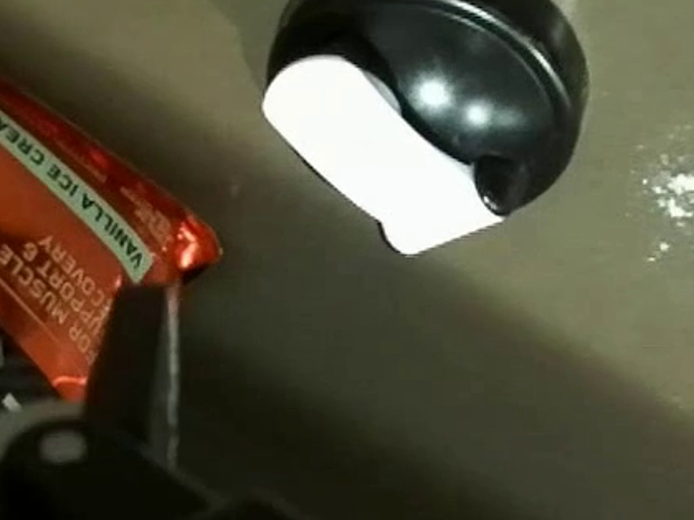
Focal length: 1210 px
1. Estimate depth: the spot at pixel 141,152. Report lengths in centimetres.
Close to 43.7 centimetres.
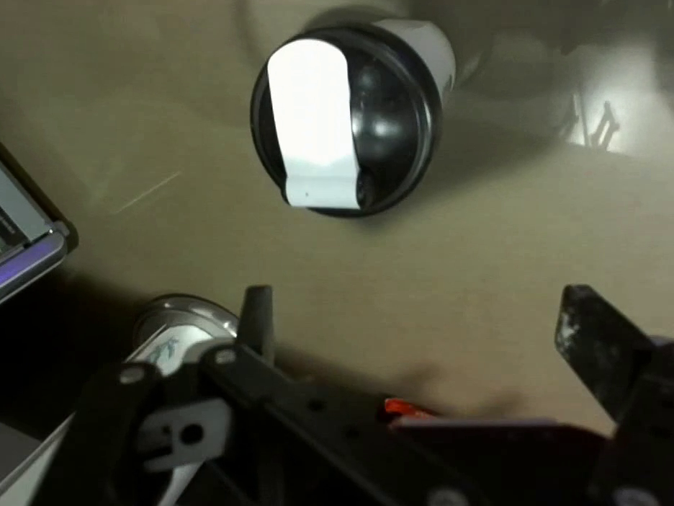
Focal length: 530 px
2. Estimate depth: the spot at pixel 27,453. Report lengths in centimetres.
Close to 61.9 centimetres.
